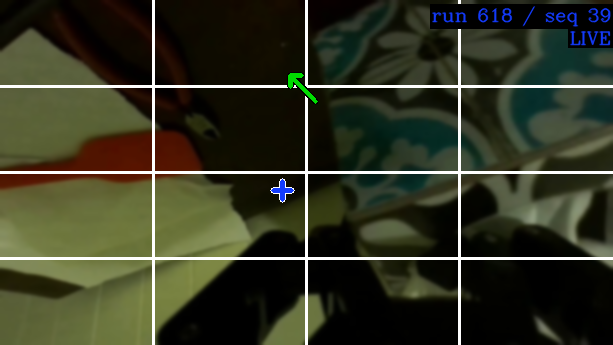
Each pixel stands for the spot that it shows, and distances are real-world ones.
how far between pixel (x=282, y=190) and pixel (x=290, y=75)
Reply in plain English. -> As the crow flies, pixel (x=282, y=190) to pixel (x=290, y=75) is 159 mm.
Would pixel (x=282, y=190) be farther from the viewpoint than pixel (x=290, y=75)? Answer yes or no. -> Yes
